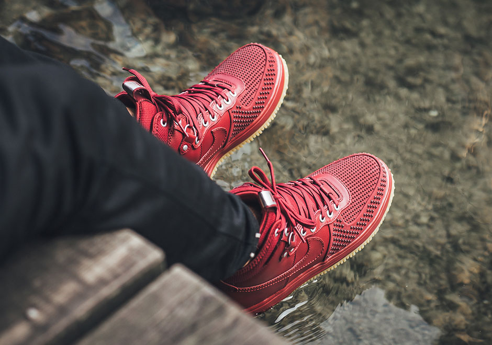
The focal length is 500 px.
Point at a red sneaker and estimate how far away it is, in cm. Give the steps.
Pixel: (309, 225)
Endpoints: (227, 294), (382, 162)
Span in the image = sqrt((382 - 227)^2 + (294 - 162)^2) = 204 px
Physical span ≈ 26.4 cm
Distance = focal length * physical span / span in the image = 500 * 26.4 / 204 = 64.7 cm
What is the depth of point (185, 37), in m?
0.90
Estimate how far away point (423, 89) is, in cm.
89.1
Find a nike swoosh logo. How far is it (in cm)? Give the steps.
Pixel: (295, 267)
Endpoints: (238, 291), (324, 244)
Span in the image = sqrt((324 - 238)^2 + (291 - 244)^2) = 98 px
Physical span ≈ 12.5 cm
Distance = focal length * physical span / span in the image = 500 * 12.5 / 98 = 63.8 cm
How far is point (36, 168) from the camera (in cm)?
37.9
